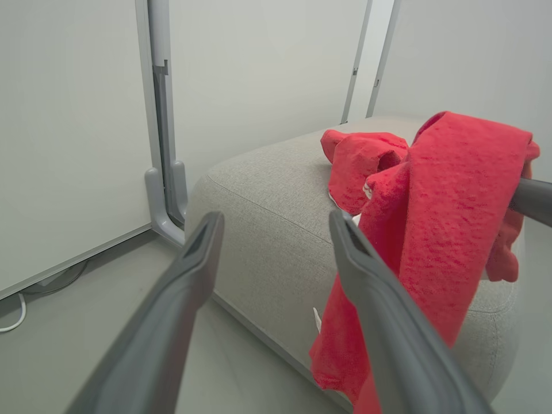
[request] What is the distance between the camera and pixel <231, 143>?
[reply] Around 953 mm.
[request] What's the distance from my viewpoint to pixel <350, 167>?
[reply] 399 mm, roughly.
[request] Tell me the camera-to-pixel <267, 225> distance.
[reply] Its depth is about 438 mm.
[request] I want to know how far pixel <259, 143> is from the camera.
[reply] I'd estimate 1068 mm.
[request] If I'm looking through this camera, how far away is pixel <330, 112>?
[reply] Maybe 1407 mm.
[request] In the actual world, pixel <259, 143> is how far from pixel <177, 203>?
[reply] About 390 mm apart.
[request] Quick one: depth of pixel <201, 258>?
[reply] About 83 mm from the camera.
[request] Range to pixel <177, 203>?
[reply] Maybe 860 mm.
